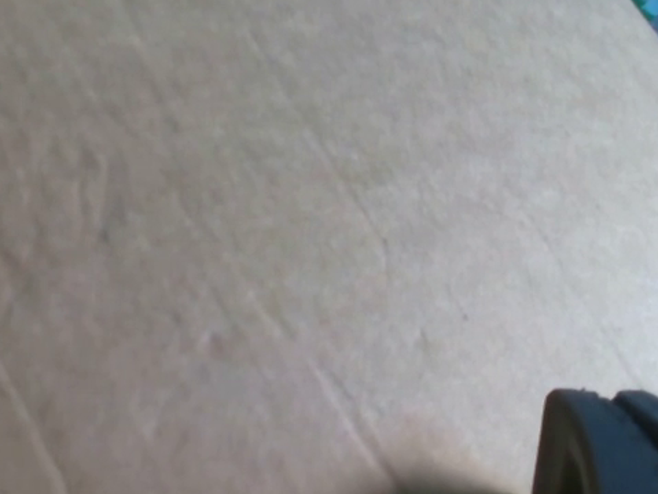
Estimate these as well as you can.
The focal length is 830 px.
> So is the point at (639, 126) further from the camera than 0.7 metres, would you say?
no
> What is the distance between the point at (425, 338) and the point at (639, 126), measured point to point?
0.150 metres
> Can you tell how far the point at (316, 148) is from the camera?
0.206 metres
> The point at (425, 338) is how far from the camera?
0.195 metres
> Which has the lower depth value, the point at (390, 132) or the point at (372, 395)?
the point at (372, 395)
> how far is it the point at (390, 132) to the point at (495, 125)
0.043 metres
